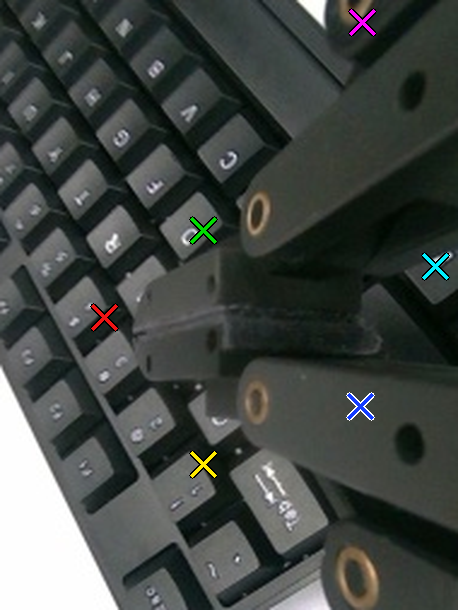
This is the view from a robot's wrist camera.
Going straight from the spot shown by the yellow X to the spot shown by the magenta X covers 9.2 centimeters.
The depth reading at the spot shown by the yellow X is 12.0 centimeters.
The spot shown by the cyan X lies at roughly 10.9 centimeters from the camera.
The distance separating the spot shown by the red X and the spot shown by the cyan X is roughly 8.3 centimeters.
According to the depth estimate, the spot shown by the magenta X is 6.3 centimeters from the camera.
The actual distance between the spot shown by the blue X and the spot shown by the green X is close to 8.4 centimeters.
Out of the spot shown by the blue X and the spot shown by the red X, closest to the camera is the spot shown by the blue X.
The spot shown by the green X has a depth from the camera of 13.2 centimeters.
